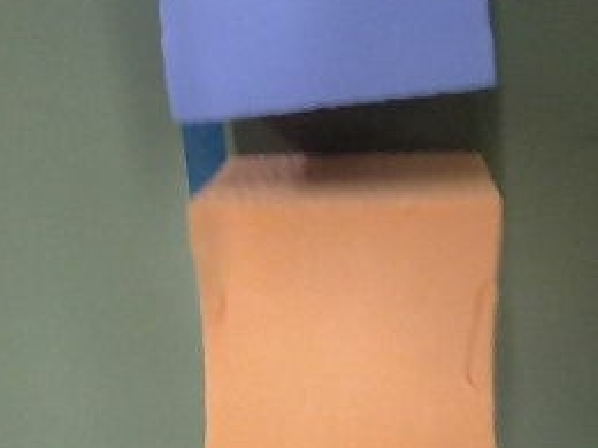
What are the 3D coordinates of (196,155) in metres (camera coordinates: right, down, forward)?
(-0.024, -0.016, 0.260)

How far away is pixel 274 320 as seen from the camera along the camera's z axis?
0.678 ft

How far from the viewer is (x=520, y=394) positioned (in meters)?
0.27

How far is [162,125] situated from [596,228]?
0.350 ft

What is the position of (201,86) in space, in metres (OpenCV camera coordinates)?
(-0.017, -0.025, 0.196)

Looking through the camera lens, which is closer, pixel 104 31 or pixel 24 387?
pixel 104 31

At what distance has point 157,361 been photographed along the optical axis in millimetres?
273

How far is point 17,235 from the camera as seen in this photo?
26.9 cm

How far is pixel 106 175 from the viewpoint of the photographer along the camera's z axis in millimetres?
264

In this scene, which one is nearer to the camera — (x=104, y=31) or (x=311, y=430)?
(x=311, y=430)

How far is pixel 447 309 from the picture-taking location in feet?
0.66

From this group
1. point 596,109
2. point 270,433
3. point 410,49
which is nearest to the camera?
point 410,49

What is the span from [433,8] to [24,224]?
12.7 centimetres

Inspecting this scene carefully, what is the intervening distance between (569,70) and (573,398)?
8.2 centimetres

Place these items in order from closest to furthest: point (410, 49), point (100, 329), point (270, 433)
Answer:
point (410, 49)
point (270, 433)
point (100, 329)

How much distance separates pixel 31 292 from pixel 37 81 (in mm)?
53

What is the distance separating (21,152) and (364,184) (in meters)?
0.09

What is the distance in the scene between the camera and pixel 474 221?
0.653 ft

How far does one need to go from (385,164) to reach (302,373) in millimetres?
55

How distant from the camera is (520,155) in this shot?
0.829 feet

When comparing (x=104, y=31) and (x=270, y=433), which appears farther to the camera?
(x=104, y=31)

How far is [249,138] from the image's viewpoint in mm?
256

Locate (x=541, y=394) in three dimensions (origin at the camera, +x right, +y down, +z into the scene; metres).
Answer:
(0.061, 0.043, 0.265)
